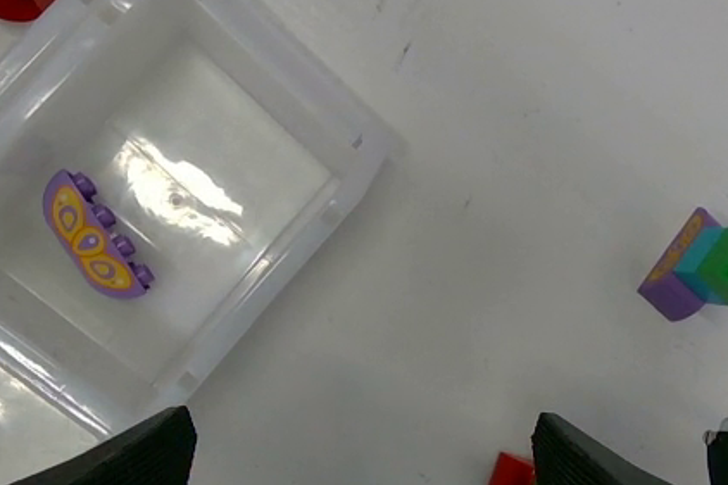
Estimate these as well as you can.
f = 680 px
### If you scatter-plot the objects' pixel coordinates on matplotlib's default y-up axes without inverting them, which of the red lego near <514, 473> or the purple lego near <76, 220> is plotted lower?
the purple lego

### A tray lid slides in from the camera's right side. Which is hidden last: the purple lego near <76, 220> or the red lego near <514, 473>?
the purple lego

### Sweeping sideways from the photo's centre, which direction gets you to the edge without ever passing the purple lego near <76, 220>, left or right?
right

